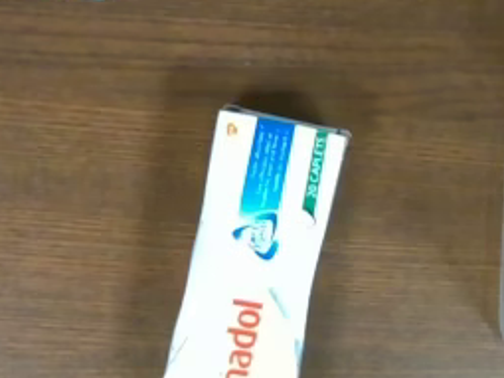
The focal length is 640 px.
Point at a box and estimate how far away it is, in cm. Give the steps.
Location: (232, 377)
Edge pixels: (190, 266), (309, 290)
Apparent size = √((309 − 190)² + (290 − 266)²) = 121 px
Real size ≈ 4.4 cm
Depth = focal length × real size / apparent size = 640 × 4.4 / 121 = 23.3 cm
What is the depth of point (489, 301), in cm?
28.1
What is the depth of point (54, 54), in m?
0.254
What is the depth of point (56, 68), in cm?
25.5
